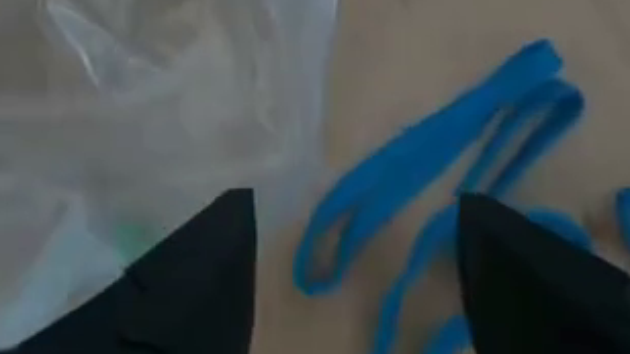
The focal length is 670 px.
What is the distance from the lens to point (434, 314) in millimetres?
164

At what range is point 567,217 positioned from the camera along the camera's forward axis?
0.533 ft

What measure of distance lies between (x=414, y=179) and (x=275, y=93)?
0.041 m

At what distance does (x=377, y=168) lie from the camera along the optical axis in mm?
167

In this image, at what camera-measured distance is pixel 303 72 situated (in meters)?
0.171

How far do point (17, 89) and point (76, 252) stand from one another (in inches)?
1.89

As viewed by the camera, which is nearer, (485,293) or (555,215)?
(485,293)

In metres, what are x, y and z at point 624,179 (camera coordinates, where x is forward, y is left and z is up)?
(0.162, -0.074, 0.000)

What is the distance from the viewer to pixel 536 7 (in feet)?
0.544

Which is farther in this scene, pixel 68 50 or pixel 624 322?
pixel 68 50

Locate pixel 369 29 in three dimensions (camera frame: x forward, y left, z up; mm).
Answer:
(169, -14, 38)

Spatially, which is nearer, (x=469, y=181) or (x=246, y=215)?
(x=246, y=215)

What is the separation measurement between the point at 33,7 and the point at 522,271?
153mm

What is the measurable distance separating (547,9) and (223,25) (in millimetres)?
83

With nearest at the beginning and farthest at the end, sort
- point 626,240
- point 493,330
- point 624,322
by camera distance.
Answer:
point 624,322
point 493,330
point 626,240

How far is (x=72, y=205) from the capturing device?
0.175 m

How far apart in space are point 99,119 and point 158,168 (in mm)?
21

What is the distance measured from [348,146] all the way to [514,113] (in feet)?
0.135

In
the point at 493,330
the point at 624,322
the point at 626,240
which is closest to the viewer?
the point at 624,322

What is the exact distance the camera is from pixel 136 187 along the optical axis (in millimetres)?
173

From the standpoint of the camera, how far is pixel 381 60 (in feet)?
0.554

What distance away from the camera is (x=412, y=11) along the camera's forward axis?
169 millimetres

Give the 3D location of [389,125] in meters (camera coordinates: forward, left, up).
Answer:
(0.168, -0.019, 0.013)
